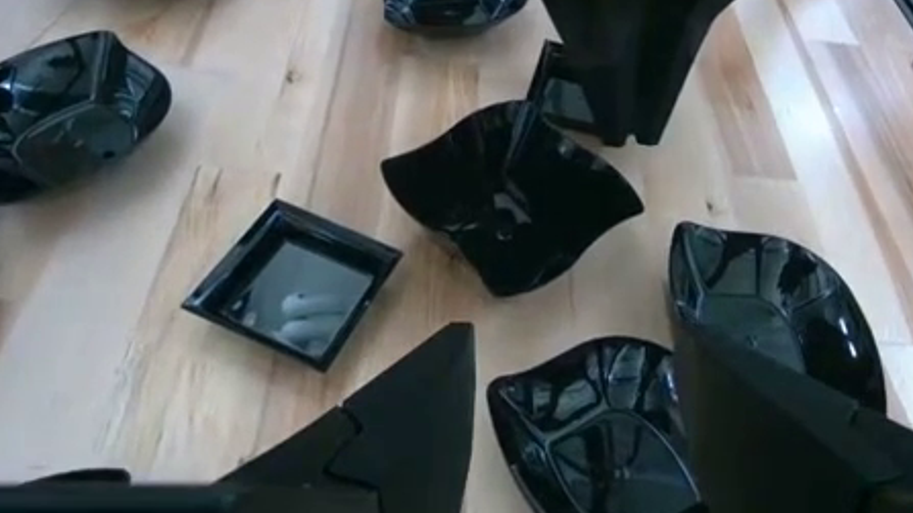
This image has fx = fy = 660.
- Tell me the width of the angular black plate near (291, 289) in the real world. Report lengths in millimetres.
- About 62 mm, judging by the image.
